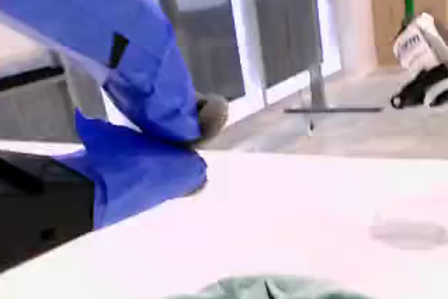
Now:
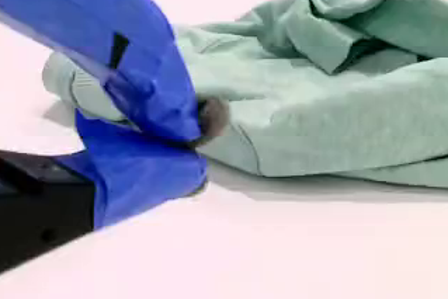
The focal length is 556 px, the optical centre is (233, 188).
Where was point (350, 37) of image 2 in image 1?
out of view
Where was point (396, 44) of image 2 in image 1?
out of view
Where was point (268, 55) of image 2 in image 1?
out of view
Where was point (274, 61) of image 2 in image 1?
out of view
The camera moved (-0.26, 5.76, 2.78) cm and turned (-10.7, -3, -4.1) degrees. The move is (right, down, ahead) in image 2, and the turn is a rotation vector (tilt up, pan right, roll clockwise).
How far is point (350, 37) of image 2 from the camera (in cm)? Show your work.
Match in image 1: out of view, so can't triangulate
Depth by eye ≈ 16.0 cm
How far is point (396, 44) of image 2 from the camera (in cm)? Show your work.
Match in image 1: out of view, so can't triangulate
Depth by eye ≈ 15.9 cm
